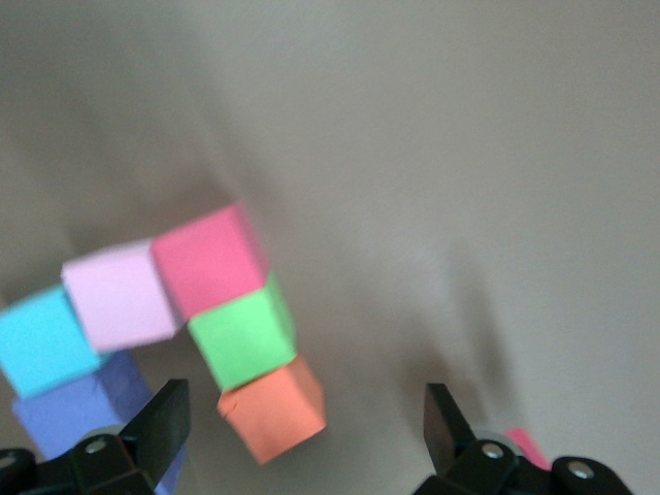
(1) With y growing downward, would a filter keeping objects whose y is greater than the y of the pink block at column 211, row 262 keep the green block at column 243, row 337?
Solution: yes
(2) If you covered the half of the photo that doesn't show the pink block at column 211, row 262, which half would stay visible, right or left?
Solution: left
(3) One statement says the pink block at column 211, row 262 is right of the image centre; another says it is left. Which should be accepted, the second or the first?
Solution: the second
